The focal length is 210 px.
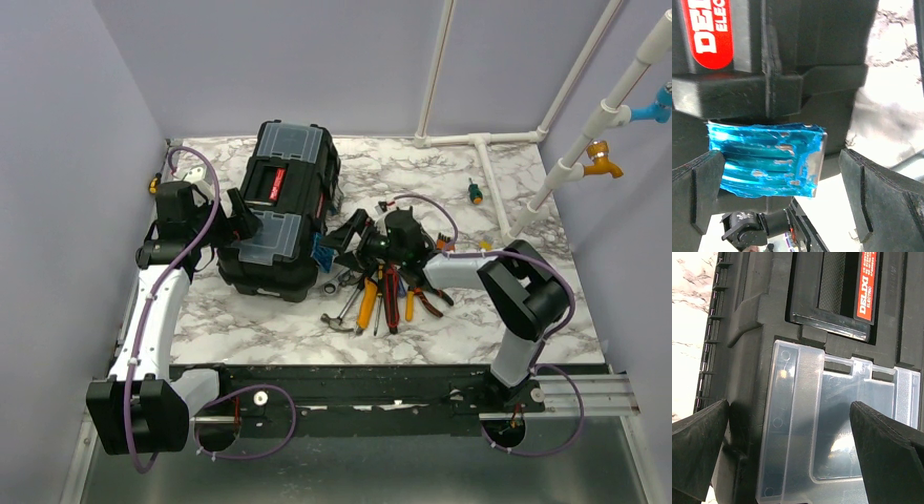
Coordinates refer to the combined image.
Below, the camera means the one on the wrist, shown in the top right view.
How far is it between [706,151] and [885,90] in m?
0.16

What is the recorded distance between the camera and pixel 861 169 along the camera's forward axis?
10.8 centimetres

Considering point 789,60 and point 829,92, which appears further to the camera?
point 829,92

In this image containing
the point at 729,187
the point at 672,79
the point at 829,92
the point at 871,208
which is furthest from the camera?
the point at 829,92

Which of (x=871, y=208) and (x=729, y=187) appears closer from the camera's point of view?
(x=871, y=208)

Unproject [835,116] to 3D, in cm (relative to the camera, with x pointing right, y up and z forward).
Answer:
(3.8, 0.9, 20.9)

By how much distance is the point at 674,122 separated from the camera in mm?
138

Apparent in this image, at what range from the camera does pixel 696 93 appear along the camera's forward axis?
0.379ft

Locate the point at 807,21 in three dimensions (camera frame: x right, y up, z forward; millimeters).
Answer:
(6, 71, 140)

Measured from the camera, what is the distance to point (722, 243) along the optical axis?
420 millimetres

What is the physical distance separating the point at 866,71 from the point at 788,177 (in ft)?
0.38

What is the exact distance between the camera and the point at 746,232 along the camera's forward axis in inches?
16.51

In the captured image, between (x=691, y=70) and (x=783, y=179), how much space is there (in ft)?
0.31

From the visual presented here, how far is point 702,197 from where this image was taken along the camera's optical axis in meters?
0.11

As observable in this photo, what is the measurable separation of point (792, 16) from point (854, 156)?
0.295ft

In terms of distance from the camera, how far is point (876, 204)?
0.295 ft

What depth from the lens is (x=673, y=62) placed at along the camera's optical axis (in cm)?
11.7
